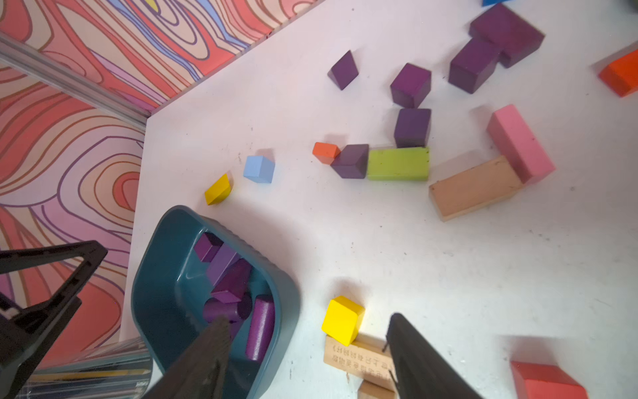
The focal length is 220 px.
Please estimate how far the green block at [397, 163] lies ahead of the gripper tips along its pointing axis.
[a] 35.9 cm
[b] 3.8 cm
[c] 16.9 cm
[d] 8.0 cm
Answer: [c]
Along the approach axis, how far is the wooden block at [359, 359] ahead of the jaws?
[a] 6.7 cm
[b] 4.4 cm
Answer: [a]
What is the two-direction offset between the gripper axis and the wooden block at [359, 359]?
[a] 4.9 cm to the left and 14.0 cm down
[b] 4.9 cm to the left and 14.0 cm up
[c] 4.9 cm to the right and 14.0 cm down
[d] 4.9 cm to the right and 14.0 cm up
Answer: [c]
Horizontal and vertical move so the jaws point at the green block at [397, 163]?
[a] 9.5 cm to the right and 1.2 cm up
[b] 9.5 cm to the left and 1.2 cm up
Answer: [a]
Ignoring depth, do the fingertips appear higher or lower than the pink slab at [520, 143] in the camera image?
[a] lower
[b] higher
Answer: [a]
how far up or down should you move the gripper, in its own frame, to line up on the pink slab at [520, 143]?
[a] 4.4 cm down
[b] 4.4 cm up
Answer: [b]
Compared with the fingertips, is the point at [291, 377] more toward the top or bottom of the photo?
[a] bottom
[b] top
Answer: [a]
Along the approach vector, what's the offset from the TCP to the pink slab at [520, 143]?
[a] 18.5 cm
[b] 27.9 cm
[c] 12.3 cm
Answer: [c]
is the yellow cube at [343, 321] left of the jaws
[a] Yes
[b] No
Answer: [b]
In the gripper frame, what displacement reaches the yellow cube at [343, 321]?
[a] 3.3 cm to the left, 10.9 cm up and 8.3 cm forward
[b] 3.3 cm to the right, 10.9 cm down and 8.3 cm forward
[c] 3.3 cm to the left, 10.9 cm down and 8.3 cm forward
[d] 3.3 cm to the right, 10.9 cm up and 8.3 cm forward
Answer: [b]
